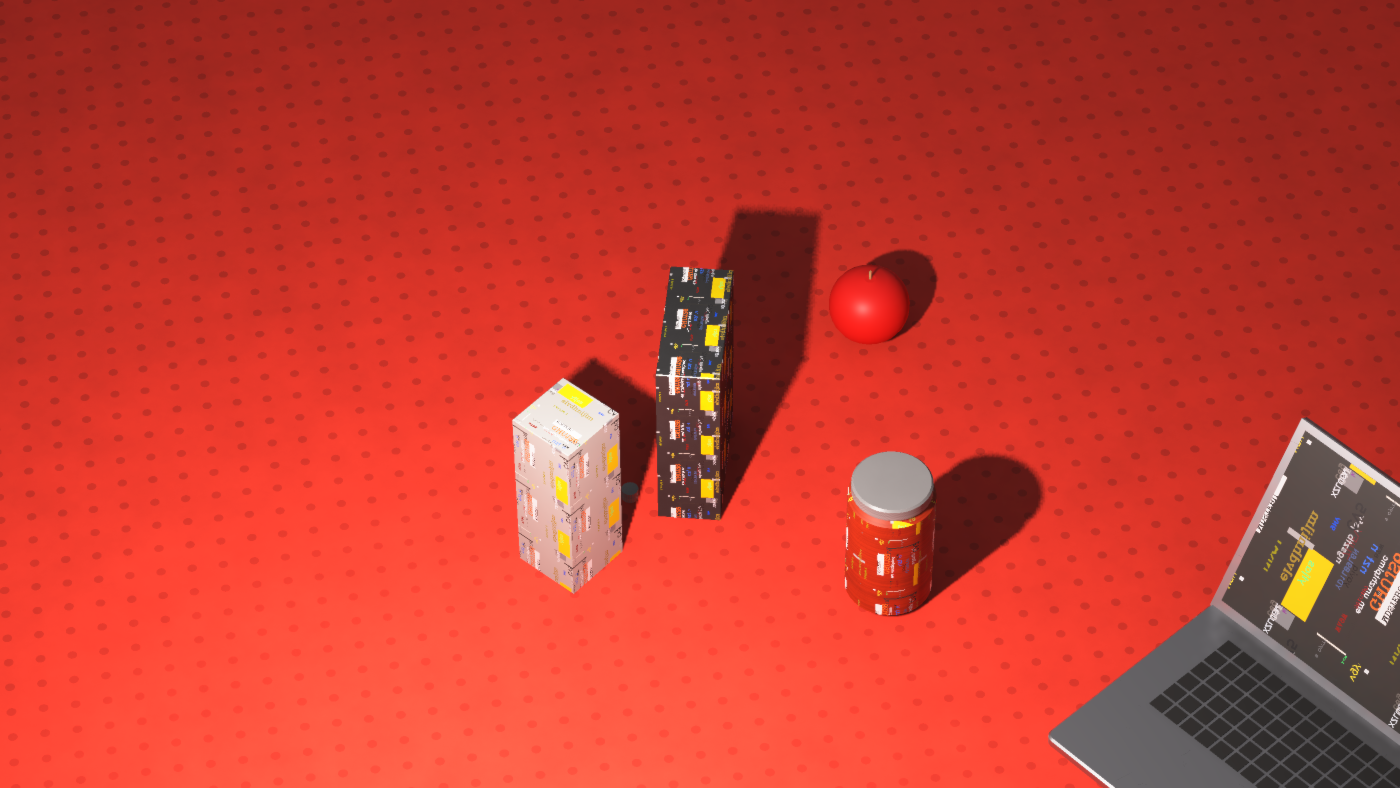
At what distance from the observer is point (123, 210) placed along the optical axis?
444.6cm

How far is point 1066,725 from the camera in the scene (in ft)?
13.00

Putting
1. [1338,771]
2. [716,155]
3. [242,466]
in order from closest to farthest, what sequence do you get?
[1338,771]
[242,466]
[716,155]

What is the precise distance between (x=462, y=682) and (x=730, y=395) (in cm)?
41.0

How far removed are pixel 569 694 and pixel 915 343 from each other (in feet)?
1.87

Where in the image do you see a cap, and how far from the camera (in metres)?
(630, 492), 4.161 metres

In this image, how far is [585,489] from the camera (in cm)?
400.1

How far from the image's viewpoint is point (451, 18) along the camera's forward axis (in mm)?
4646

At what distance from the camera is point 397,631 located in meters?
4.06

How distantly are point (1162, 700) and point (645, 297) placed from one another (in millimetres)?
730

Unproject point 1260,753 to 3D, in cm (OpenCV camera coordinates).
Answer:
(52.2, 33.5, 394.0)

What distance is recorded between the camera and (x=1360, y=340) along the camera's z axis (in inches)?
169.79

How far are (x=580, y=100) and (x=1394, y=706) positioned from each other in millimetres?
1161

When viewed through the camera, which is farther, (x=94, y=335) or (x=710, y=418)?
(x=94, y=335)

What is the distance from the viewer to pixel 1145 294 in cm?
435.8

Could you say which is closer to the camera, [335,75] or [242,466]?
[242,466]

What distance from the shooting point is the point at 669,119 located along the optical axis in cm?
453.6

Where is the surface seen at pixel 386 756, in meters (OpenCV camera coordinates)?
(-0.293, 0.339, 3.957)
